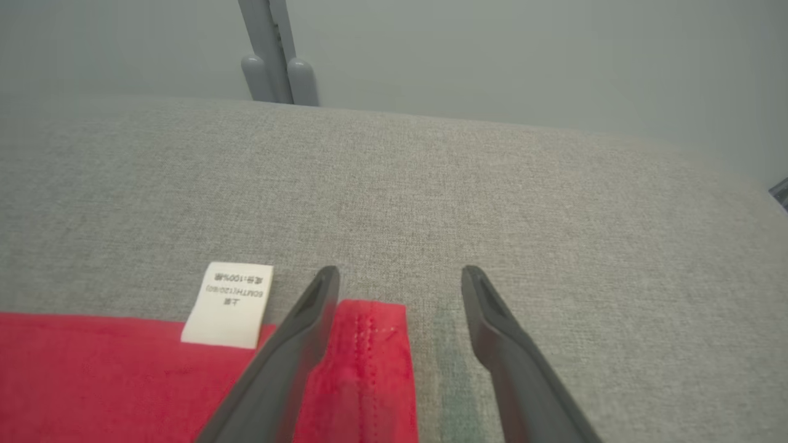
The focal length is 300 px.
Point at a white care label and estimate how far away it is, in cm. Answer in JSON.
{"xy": [225, 317], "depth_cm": 11.0}
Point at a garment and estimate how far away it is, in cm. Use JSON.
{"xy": [105, 382], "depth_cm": 9.3}
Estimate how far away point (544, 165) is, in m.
0.19
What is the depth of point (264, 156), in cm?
17.4
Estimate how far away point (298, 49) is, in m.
0.45
